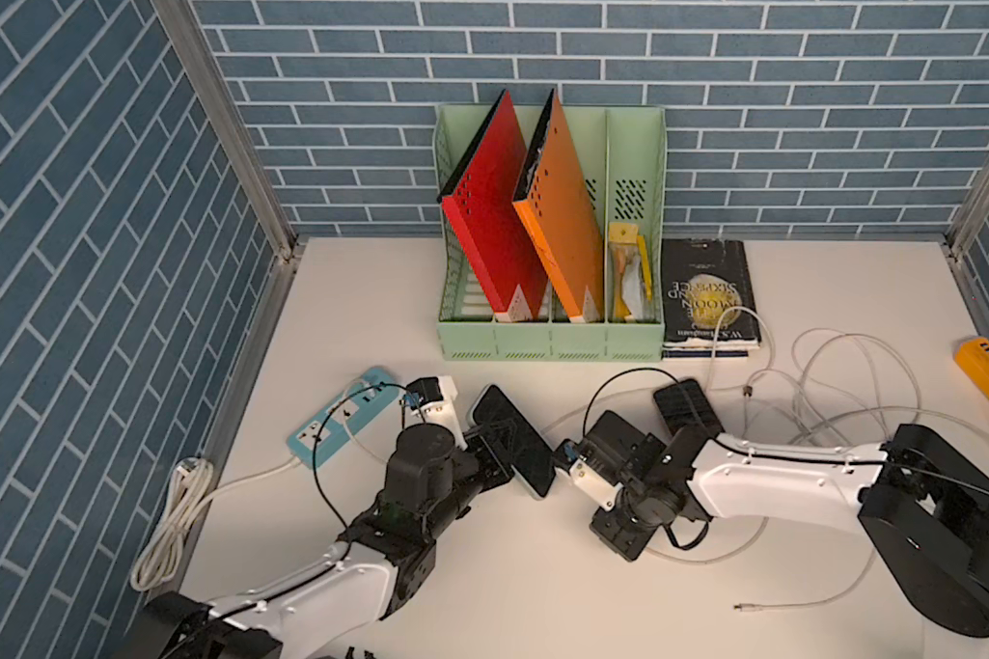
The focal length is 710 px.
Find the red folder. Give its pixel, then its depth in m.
(478, 197), 0.885 m
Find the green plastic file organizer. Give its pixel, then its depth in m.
(619, 153), 1.090 m
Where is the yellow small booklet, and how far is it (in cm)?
(632, 263), 115.0 cm
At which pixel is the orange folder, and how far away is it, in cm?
(551, 200), 89.2 cm
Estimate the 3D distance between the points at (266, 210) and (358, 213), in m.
0.15
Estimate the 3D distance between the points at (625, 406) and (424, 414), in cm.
32.8
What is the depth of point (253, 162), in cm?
111.3
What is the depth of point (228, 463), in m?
0.96
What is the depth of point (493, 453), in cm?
77.6
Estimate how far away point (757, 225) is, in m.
1.26
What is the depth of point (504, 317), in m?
1.01
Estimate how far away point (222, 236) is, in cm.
107.5
